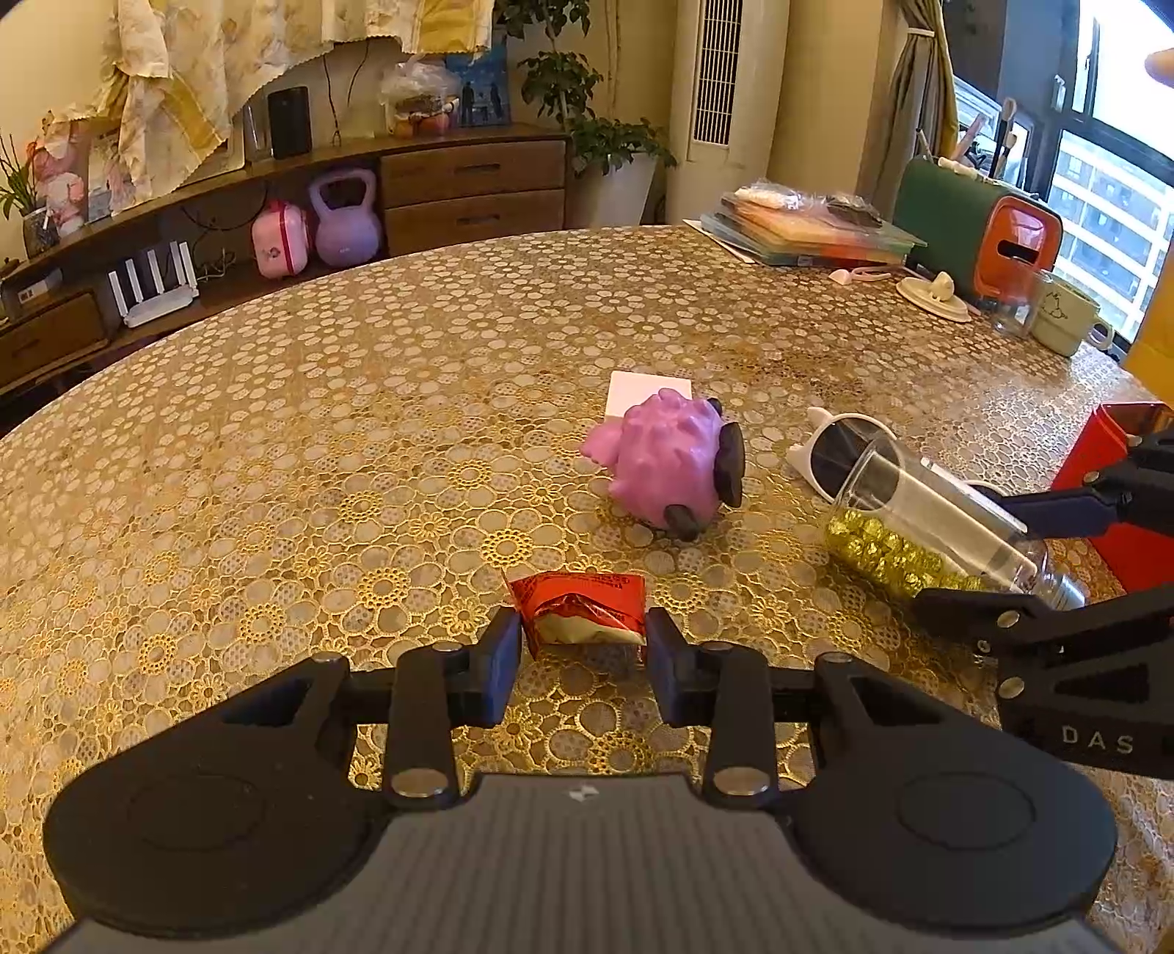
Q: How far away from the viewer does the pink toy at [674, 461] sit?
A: It's about 18.8 centimetres away.
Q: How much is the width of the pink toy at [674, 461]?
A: I'd put it at 4.8 centimetres.
